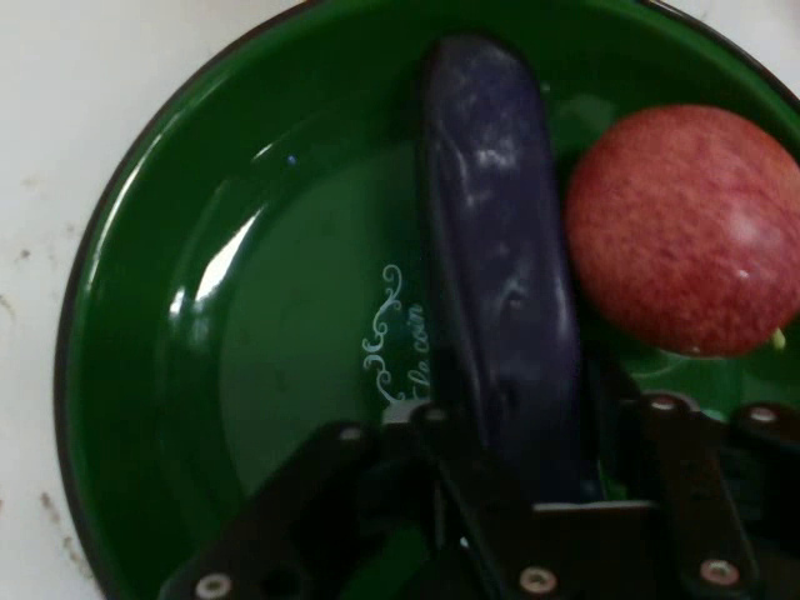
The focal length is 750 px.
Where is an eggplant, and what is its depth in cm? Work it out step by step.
Location: (501, 293)
Edge pixels: (431, 281), (568, 262)
Size in pixels = √((568 - 431)² + (281 - 262)²) = 138 px
Physical size ≈ 3.5 cm
Depth = focal length · physical size / size in pixels = 750 · 3.5 / 138 = 19.0 cm
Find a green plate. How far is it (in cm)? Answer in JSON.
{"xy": [248, 268], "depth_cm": 23.6}
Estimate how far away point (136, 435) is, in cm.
21.9
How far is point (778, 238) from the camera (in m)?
0.176
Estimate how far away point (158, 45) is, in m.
0.253
